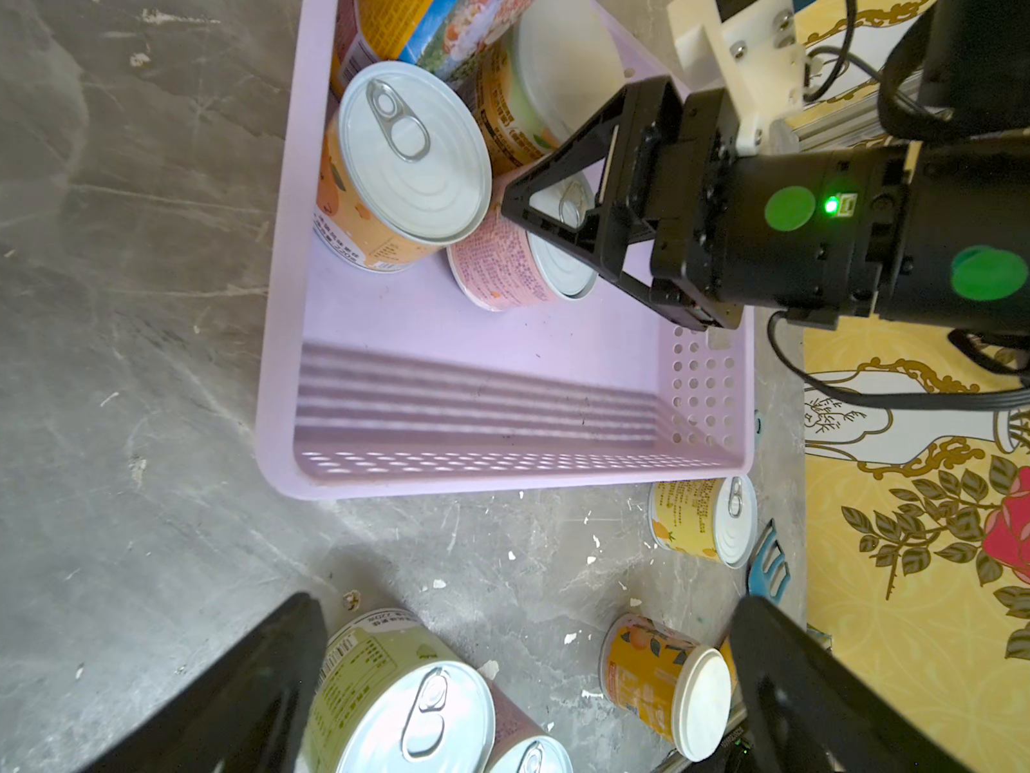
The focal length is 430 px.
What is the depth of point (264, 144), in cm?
21.3
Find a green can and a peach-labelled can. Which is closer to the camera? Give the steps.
Green can: at (403, 712), depth ≈ 18.2 cm
Peach-labelled can: at (665, 677), depth ≈ 30.3 cm
Depths: 18.2 < 30.3
Closer: green can
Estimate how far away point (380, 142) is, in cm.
18.7
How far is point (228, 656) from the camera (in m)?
0.077
